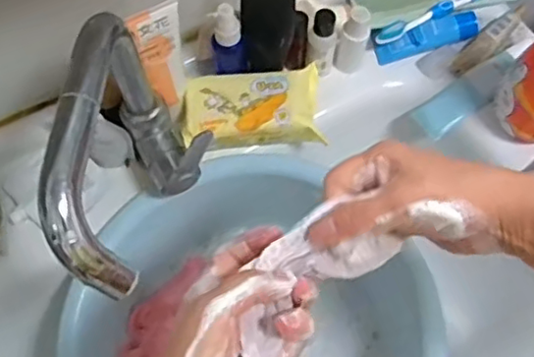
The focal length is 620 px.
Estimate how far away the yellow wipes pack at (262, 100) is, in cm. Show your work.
Endpoints: (180, 119), (316, 104)
Physical span: about 12.8 cm
Span in the image = sqrt((316 - 180)^2 + (119 - 104)^2) = 137 px
Depth = focal length * physical span / span in the image = 620 * 12.8 / 137 = 57.9 cm
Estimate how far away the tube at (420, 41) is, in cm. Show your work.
Endpoints: (374, 51), (478, 21)
Physical span: about 11.0 cm
Span in the image = sqrt((478 - 374)^2 + (51 - 21)^2) = 108 px
Depth = focal length * physical span / span in the image = 620 * 11.0 / 108 = 63.1 cm
